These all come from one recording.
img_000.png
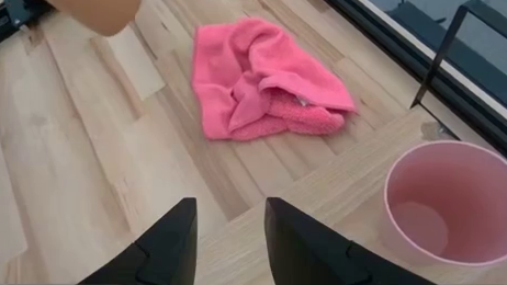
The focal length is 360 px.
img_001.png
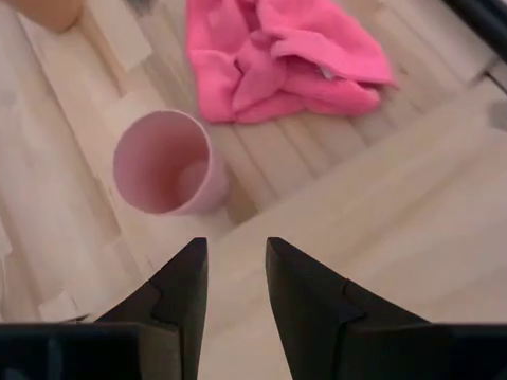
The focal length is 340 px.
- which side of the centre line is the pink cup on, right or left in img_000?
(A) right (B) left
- (A) right
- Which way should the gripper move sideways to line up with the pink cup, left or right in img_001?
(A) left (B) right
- (A) left
